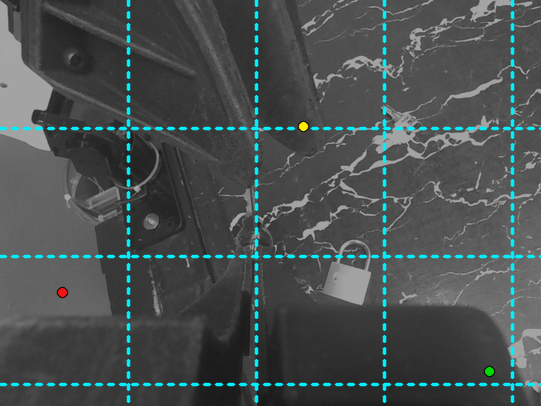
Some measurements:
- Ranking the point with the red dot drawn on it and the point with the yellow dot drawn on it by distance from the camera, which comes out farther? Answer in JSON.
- {"answer": "point with the red dot drawn on it"}
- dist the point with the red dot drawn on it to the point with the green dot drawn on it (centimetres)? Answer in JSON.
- {"answer_cm": 47.8}
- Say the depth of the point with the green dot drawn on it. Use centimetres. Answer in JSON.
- {"answer_cm": 3.4}
